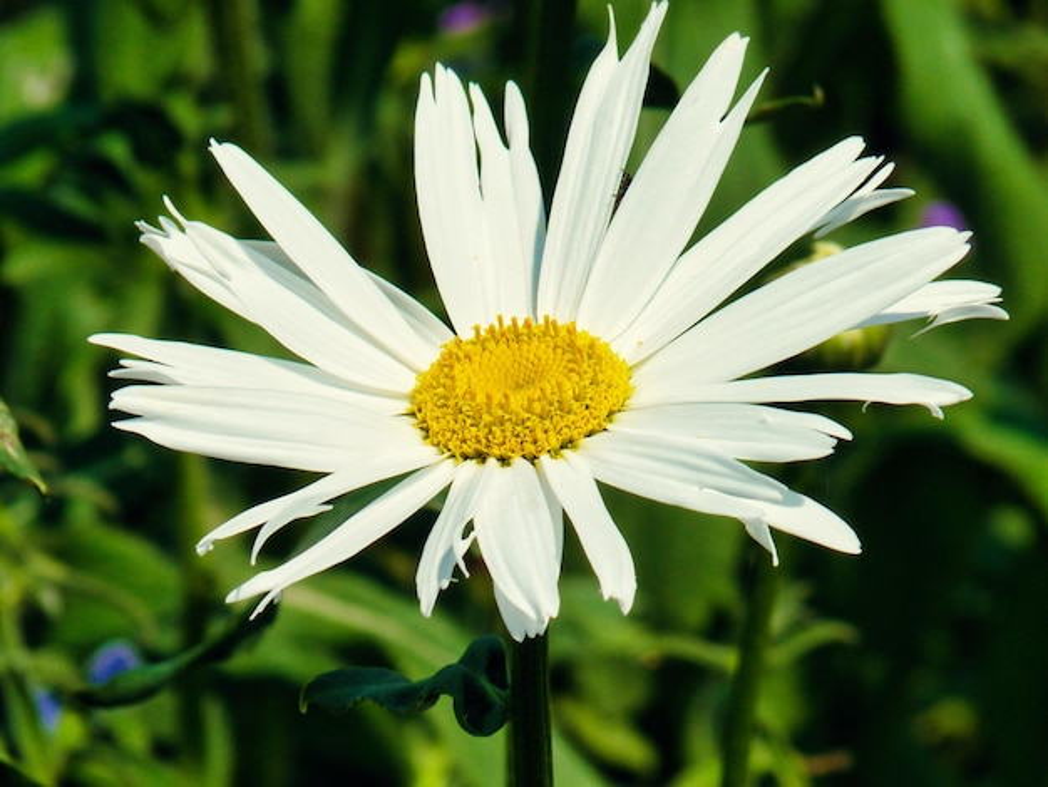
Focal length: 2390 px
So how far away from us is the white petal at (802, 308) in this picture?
~24.8 cm
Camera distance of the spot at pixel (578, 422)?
~25.4 cm
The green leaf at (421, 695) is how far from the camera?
~23.5 cm
